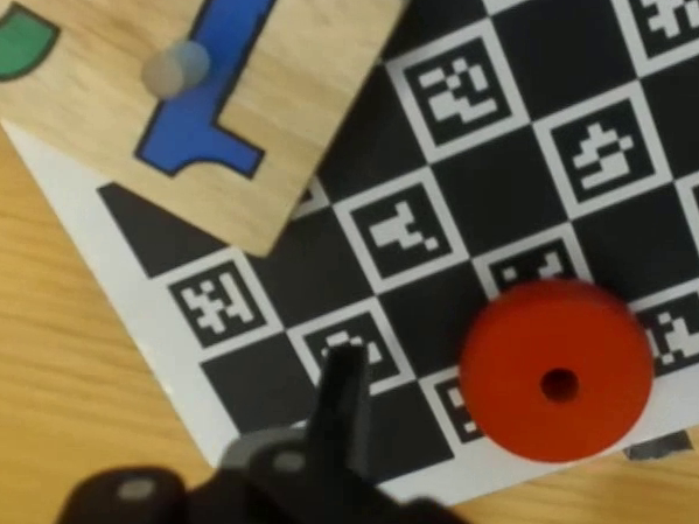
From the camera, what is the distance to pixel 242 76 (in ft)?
0.459

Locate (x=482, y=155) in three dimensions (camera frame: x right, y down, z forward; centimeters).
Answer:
(2.4, -1.9, 15.3)

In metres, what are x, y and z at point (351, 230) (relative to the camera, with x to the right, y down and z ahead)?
(0.001, -0.006, 0.162)

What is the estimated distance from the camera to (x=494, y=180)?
154 millimetres

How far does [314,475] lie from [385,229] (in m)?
0.060

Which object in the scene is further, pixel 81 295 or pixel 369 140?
pixel 81 295

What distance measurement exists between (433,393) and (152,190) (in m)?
0.067

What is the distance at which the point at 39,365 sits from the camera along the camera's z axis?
20.3 cm

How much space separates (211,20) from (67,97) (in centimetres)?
2.9

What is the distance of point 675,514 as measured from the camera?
0.669ft

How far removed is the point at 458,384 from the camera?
0.561ft

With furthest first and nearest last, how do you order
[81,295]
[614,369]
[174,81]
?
[81,295] > [614,369] > [174,81]

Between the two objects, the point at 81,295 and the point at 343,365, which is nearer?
the point at 343,365

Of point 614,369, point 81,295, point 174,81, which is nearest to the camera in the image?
point 174,81

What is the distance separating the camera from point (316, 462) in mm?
115

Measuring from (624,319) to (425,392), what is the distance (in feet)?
0.144

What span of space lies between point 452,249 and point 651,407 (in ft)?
0.172

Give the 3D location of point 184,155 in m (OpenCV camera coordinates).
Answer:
(-0.027, -0.018, 0.147)

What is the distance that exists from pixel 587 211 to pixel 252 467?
78 millimetres

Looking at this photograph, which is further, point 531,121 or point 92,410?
point 92,410

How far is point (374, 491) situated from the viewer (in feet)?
0.348

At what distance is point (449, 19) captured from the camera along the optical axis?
0.145 metres

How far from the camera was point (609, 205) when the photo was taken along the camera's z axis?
15.3cm
